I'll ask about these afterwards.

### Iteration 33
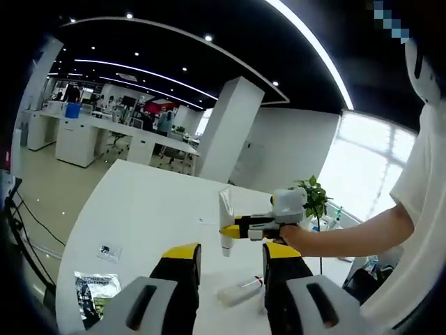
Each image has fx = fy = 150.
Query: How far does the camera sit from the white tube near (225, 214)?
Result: The camera is 31.9 cm from the white tube near (225, 214).
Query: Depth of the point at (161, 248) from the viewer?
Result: Close to 36.1 cm.
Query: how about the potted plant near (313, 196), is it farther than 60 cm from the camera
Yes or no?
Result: yes

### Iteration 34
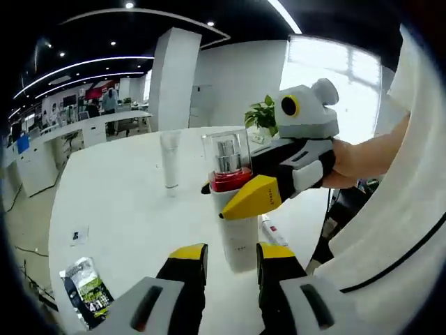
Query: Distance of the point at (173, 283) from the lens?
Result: The camera is 5.5 cm from the point at (173, 283).
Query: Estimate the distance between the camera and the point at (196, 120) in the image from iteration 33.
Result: Depth: 549.6 cm.
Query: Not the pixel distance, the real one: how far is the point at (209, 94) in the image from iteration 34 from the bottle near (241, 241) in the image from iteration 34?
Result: Somewhere around 357.7 cm.
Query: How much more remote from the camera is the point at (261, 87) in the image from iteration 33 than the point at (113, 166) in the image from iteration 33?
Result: Close to 216.1 cm.
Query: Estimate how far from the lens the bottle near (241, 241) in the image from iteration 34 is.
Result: Looks like 13.4 cm.
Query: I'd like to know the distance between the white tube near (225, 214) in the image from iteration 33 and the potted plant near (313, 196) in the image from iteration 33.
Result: 88.6 cm
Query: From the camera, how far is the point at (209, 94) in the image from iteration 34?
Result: That's 306.1 cm.
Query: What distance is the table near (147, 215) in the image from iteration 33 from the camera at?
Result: About 46.7 cm.
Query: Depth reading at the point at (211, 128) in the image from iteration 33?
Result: Maybe 294.4 cm.
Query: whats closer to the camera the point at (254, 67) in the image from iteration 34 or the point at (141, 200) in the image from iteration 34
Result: The point at (141, 200) in the image from iteration 34.
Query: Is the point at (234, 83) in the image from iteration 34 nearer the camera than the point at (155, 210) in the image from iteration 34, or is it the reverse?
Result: The point at (155, 210) in the image from iteration 34, I think.
